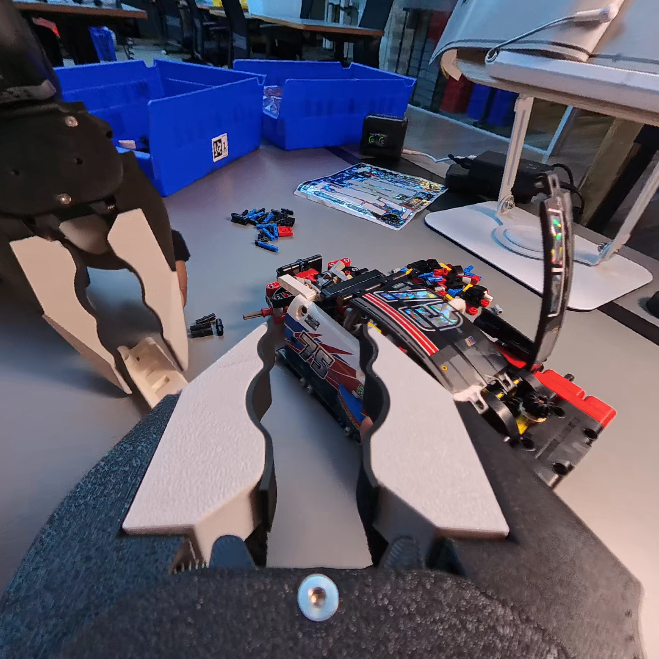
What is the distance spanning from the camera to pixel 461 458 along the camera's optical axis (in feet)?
0.24

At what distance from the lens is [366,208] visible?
1.529ft

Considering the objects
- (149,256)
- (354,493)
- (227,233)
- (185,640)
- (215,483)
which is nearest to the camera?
(185,640)

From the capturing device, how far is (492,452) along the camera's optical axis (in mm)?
76

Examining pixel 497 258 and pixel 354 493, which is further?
pixel 497 258

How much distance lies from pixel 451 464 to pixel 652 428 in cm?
25.7

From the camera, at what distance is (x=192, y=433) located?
0.08 metres

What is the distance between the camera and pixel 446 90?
4.73 metres

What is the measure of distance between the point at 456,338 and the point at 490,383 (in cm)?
2.9

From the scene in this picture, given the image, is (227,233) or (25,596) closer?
(25,596)

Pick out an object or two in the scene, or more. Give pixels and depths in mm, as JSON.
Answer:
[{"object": "sticker sheet", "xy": [372, 194], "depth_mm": 501}, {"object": "white booklet stand", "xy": [530, 238], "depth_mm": 422}]

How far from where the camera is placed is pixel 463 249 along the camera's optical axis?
0.41 m

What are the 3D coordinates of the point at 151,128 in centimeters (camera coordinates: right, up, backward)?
(-19.5, 21.9, -39.1)

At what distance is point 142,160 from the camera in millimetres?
411

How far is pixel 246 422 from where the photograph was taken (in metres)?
0.08

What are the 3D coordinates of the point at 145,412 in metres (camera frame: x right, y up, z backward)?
(-0.116, -0.053, -0.209)

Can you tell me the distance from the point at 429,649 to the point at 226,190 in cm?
52.6

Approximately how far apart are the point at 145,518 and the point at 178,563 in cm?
1.2
